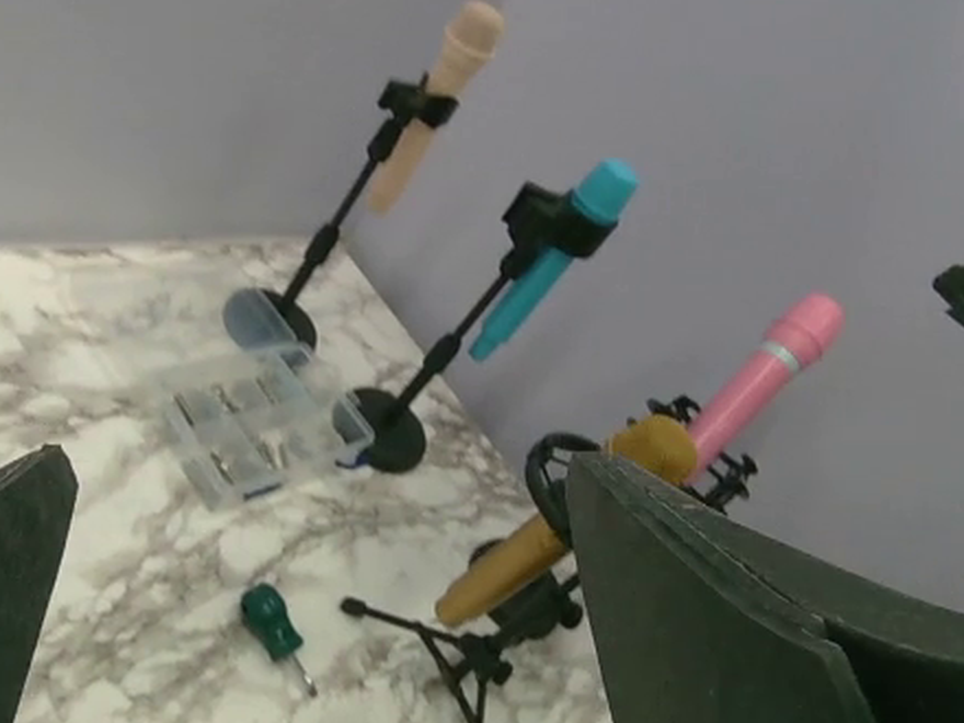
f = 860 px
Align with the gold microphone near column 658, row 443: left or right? right
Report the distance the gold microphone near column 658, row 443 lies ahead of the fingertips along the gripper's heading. 19.7 centimetres
